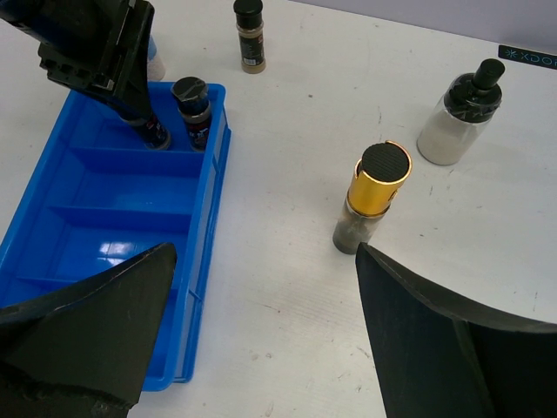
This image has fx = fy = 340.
Along the approach direction, how far is the gold-collared bottle located at (384, 169) past the fingertips?
A) 2.9 in
B) 4.6 in
B

How far away from the viewer does the dark ribbed cap located at (254, 21) sit?
A) 18.8 in
B) 13.4 in
C) 9.5 in
D) 6.7 in
A

I need to center on the dark ribbed cap located at (254, 21). Shift left or right?
A) right
B) left
B

am i left of the blue tray located at (105, 198)
A) Yes
B) No
B

how far till the fingertips are even with the blue tray located at (105, 198)
A) 15.7 in
B) 28.8 in
C) 8.6 in
D) 4.7 in
C

left/right distance from the fingertips to the gold-collared bottle located at (384, 169)
A) right: 3.5 in
B) left: 3.5 in
A

